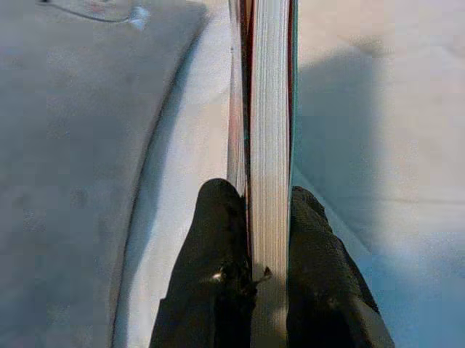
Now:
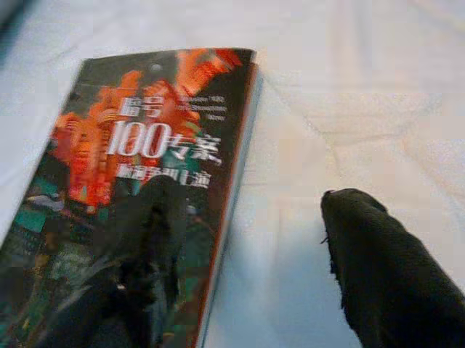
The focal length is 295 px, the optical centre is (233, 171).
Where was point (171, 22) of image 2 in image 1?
[330, 29]
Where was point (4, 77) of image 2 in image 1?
[182, 118]
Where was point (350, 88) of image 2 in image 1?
out of view
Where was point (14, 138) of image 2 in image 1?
[202, 171]
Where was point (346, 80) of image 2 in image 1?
out of view
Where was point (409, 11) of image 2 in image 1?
out of view
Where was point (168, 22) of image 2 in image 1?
[327, 30]
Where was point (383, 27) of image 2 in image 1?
out of view
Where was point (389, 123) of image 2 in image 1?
out of view
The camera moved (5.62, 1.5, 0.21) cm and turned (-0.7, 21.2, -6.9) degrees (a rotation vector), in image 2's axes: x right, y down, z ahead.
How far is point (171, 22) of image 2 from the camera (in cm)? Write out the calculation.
In image 1: (330, 29)
Lens distortion: small
Corrected for the turn = (330, 29) rotated by (0.7, -21.2, 6.9) degrees = (234, 39)
Shift in x = 234 - 171 = 63 px
Pixels from centre = 234 - 233 = 1 px
Depth = (focal length * move right - pixels from centre * move ahead) / shift = (295 * 5.62 - 1 * 0.21) / 63 = (1657.9 - 0.21) / 63 = 1657.69 / 63 = 26.3 cm
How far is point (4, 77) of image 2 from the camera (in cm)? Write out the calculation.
In image 1: (182, 118)
Lens distortion: small
Corrected for the turn = (182, 118) rotated by (0.7, -21.2, 6.9) degrees = (64, 92)
Shift in x = 64 - 4 = 60 px
Pixels from centre = 64 - 233 = -169 px
Depth = (focal length * move right - pixels from centre * move ahead) / shift = (295 * 5.62 - (-169) * 0.21) / 60 = (1657.9 - (-35.49)) / 60 = 1693.39 / 60 = 28.2 cm
